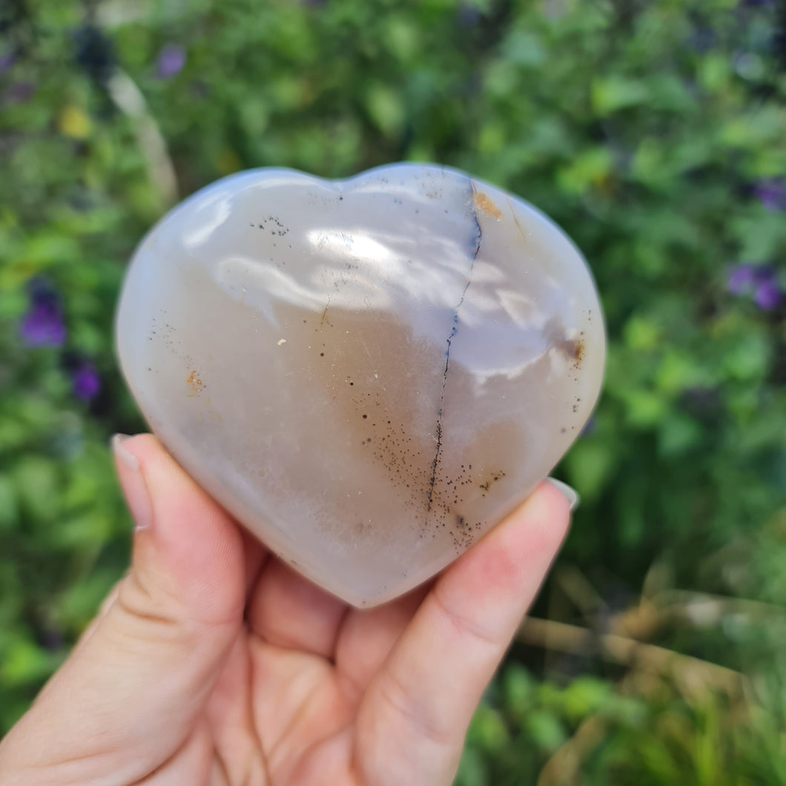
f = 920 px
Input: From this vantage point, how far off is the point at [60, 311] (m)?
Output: about 0.439 m
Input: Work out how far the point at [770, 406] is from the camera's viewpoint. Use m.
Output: about 0.442 m
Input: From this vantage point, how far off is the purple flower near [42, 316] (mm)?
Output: about 434 mm
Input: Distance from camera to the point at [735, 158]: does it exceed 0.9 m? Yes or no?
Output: no
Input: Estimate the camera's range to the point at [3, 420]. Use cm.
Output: about 44.8 cm
